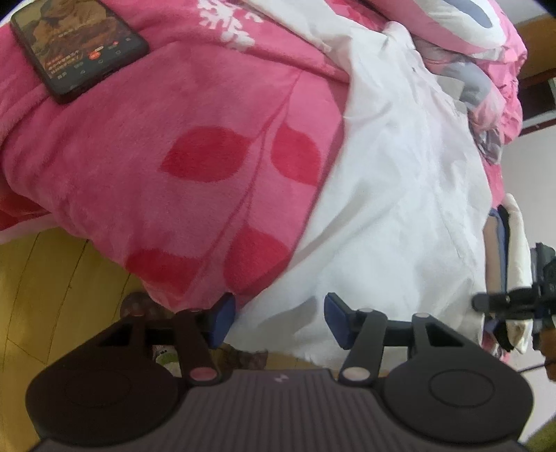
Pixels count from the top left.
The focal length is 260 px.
Point <311, 41> appears at a camera distance of 23.4cm.
Along the camera's viewing axis, point <125, 108> is 12.5cm out.
The distance of point <125, 108> from point <327, 56> is about 23.3cm.
Of point <488, 240> and point <234, 430>, the one sitting further away is point <488, 240>.
